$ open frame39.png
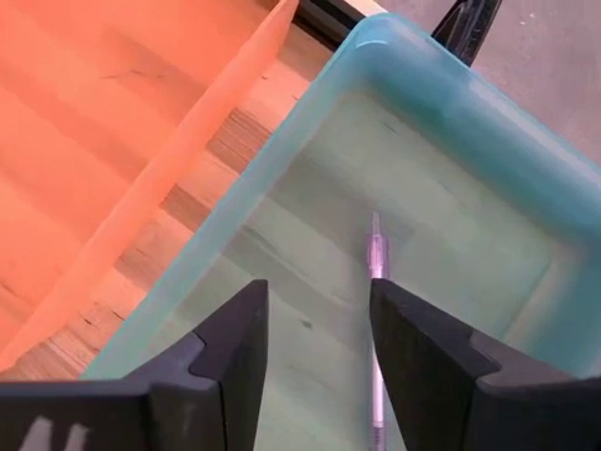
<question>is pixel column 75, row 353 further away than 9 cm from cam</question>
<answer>Yes</answer>
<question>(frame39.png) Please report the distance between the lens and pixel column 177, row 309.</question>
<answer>23.6 cm</answer>
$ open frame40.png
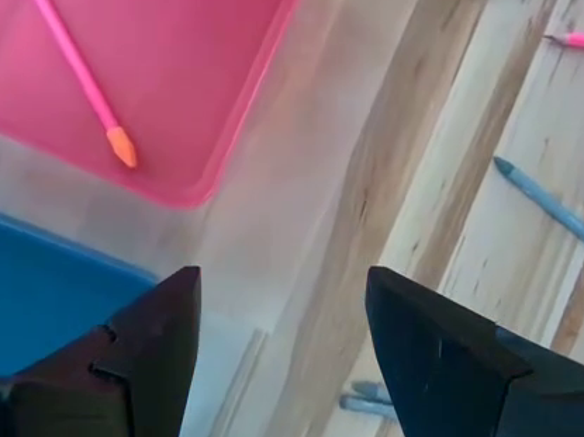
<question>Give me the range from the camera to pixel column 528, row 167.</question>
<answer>31.6 cm</answer>
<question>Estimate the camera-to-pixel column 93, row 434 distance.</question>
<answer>4.6 cm</answer>
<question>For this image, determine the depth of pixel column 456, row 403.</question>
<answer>7.4 cm</answer>
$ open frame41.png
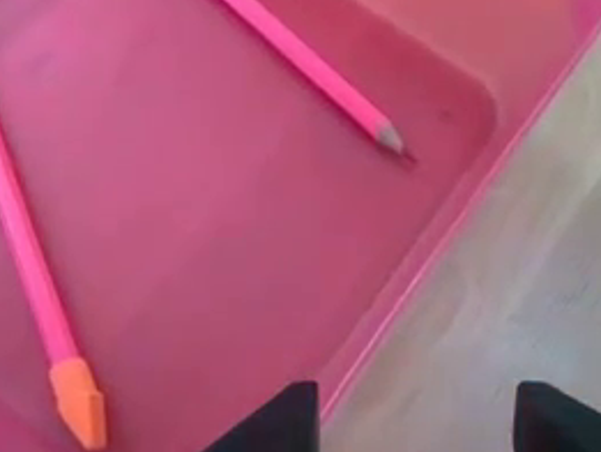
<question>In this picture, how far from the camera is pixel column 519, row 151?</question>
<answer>24.1 cm</answer>
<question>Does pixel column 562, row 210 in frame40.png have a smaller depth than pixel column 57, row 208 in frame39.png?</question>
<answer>No</answer>
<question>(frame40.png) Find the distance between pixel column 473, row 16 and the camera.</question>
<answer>30.9 cm</answer>
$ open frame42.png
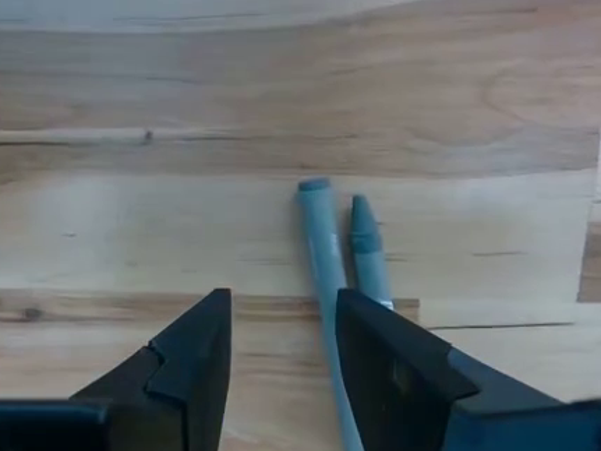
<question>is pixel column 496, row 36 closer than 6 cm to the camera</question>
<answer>No</answer>
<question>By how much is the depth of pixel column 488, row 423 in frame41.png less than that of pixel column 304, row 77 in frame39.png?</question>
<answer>4.4 cm</answer>
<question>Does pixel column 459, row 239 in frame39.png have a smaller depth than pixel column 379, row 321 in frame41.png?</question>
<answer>No</answer>
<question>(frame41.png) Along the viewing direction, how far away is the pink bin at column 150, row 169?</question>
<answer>23.6 cm</answer>
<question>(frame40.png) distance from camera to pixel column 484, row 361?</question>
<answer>6.7 cm</answer>
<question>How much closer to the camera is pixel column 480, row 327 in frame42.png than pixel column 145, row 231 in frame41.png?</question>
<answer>10.6 cm</answer>
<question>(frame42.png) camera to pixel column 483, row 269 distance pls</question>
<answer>12.0 cm</answer>
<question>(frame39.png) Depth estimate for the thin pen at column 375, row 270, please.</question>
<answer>24.2 cm</answer>
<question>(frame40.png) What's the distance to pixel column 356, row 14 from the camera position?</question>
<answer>29.5 cm</answer>
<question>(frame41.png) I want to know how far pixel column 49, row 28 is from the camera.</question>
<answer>25.3 cm</answer>
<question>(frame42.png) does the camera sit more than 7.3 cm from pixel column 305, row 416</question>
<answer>Yes</answer>
